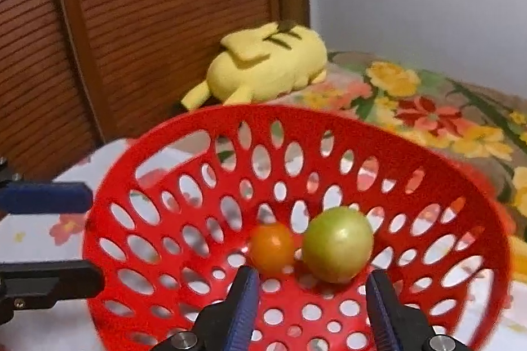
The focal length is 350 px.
The camera is separated from the green fruit @ column 337, row 241 by 0.232 m.
The real-world width of the green fruit @ column 337, row 241 is close to 0.049 m.
In terms of distance to the camera, between the yellow plush toy and the red slotted basket the larger belongs to the yellow plush toy.
The segment joining the red slotted basket @ column 146, row 300 and the green fruit @ column 337, row 241 has a length of 0.130 m.
